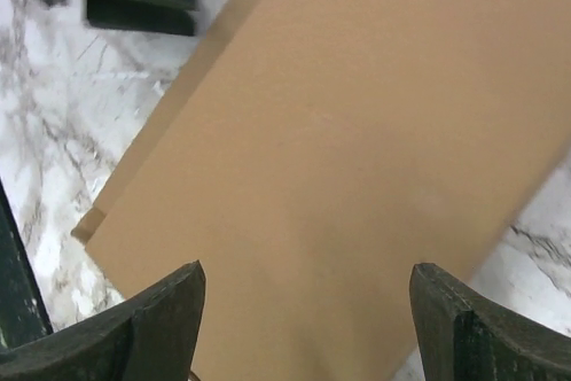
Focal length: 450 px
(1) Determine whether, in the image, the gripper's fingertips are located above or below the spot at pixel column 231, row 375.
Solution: above
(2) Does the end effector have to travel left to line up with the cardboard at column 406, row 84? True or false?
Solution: false
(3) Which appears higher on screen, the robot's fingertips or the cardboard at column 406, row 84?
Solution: the cardboard at column 406, row 84
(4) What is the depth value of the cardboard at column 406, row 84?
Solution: 21.6 centimetres
